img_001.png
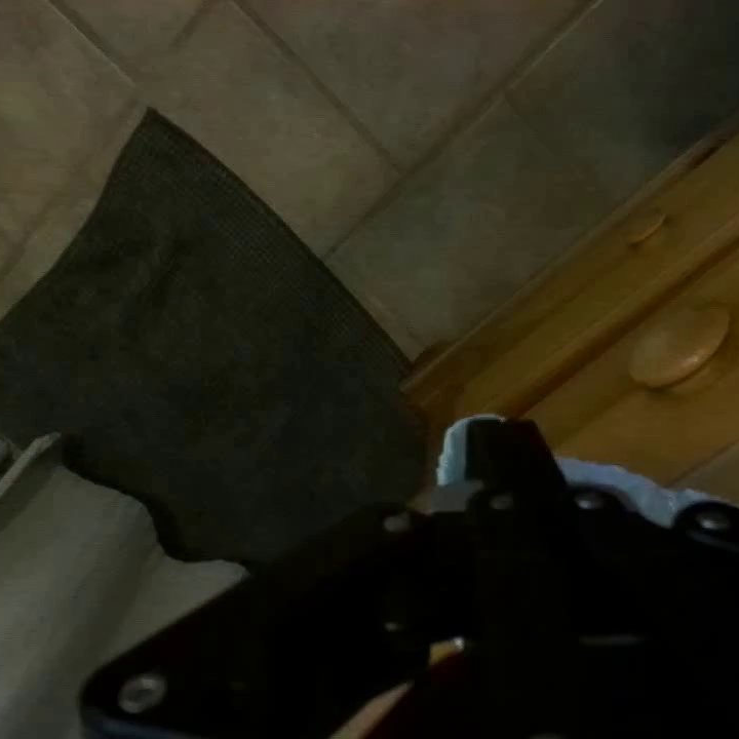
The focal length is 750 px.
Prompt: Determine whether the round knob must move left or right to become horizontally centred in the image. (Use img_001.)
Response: Left.

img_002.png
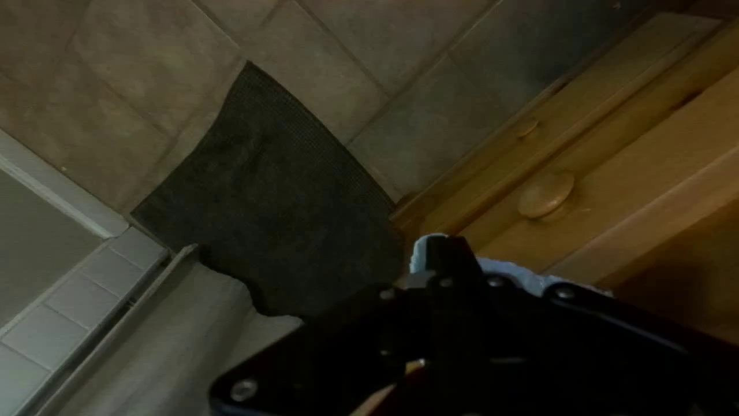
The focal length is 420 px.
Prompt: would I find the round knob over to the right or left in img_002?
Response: Right.

